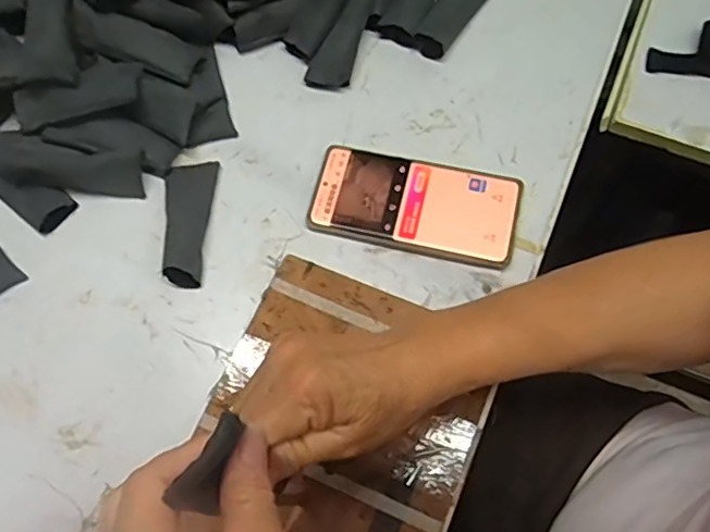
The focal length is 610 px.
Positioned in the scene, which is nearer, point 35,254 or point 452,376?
point 452,376

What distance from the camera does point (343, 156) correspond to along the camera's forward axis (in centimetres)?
49.6

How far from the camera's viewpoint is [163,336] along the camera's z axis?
0.465 m

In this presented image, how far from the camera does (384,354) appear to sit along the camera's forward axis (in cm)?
30.2

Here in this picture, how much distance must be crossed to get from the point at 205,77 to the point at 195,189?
4.13 inches

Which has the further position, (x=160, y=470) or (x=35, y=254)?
(x=35, y=254)

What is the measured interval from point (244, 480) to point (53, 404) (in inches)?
11.18

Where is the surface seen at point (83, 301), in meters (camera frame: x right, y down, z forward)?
(-0.208, 0.027, 0.477)

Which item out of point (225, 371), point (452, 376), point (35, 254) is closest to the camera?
point (452, 376)

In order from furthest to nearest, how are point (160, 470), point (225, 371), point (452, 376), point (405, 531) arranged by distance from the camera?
1. point (225, 371)
2. point (405, 531)
3. point (452, 376)
4. point (160, 470)

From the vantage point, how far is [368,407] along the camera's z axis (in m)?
0.285

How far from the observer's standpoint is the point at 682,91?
502 mm

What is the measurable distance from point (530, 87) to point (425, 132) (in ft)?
0.335

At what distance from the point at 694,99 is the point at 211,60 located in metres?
0.414

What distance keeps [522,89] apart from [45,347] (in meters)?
0.435

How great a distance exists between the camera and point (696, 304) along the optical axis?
12.71 inches

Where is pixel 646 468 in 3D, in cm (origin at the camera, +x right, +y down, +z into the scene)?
(18.6, 12.9, 38.8)

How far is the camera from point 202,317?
0.469 meters

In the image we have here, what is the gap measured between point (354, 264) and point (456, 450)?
0.512 ft

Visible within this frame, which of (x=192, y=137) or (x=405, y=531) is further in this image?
(x=192, y=137)

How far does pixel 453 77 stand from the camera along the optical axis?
0.524m

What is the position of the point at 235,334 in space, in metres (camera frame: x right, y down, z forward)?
(-0.088, 0.051, 0.461)

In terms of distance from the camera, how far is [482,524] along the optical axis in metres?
0.452
